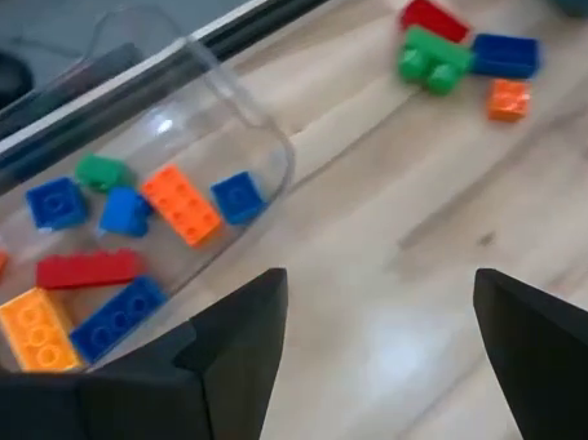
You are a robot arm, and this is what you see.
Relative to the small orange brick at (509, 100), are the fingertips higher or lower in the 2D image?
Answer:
In the 2D image, the fingertips appear lower than the small orange brick at (509, 100).
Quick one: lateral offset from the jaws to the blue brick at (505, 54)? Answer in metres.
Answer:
Roughly 0.142 m right.
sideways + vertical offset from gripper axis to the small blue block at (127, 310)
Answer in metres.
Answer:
To center the small blue block at (127, 310) on the tool axis, the gripper moves 0.169 m left and 0.116 m down.
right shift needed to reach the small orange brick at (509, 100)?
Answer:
yep
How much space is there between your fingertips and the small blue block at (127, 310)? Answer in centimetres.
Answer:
About 26.2 cm from the small blue block at (127, 310).
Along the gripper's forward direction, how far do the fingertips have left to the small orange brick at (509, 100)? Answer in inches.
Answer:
Still 12.0 in.
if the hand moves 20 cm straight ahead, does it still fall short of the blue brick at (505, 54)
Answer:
yep
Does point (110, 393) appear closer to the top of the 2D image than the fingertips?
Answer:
Nope.
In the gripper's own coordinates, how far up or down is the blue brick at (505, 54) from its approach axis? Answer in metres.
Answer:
The up/down offset of the blue brick at (505, 54) from the tool axis, in the tool frame, is 0.061 m up.
